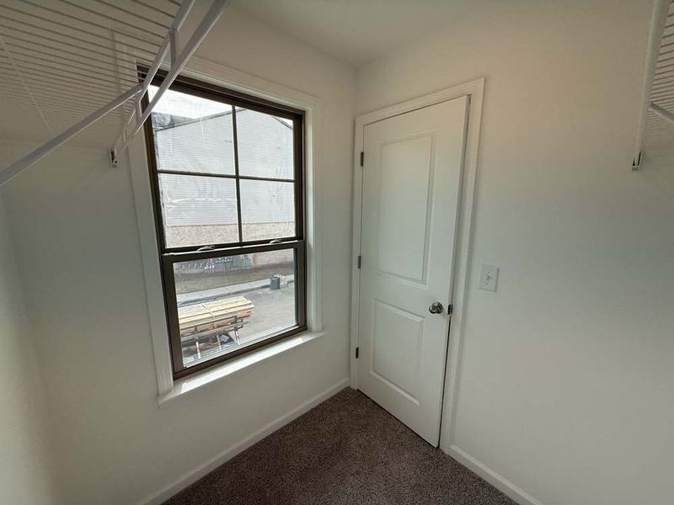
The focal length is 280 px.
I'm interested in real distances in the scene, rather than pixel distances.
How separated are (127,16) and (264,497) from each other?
2190mm

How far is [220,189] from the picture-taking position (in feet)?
4.66

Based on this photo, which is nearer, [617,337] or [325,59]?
[617,337]

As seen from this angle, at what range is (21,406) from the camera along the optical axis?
881 mm

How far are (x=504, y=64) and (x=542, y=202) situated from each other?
632mm

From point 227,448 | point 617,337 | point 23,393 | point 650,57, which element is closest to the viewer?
point 650,57

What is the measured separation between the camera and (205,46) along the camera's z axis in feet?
3.94

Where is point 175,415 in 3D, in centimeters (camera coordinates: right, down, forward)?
(-78, 79, 134)

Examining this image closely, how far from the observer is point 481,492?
1405mm

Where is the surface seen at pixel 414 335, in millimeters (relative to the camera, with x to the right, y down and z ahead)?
(483, 514, 1711)

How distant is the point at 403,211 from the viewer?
166 centimetres

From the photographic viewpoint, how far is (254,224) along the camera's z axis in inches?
61.8

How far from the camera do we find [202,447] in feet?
4.77

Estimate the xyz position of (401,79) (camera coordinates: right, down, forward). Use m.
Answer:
(0.37, -0.99, 1.58)

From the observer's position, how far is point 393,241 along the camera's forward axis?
1734mm

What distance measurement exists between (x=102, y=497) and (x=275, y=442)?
81 cm

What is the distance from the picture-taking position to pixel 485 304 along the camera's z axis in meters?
1.39

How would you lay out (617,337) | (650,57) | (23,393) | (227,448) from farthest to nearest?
(227,448)
(617,337)
(23,393)
(650,57)

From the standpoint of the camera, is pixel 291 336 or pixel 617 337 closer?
pixel 617 337

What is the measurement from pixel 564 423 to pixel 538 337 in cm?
38

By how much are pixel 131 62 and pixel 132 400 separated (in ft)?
4.31

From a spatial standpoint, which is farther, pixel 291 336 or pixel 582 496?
pixel 291 336

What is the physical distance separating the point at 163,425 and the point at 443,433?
4.94 ft
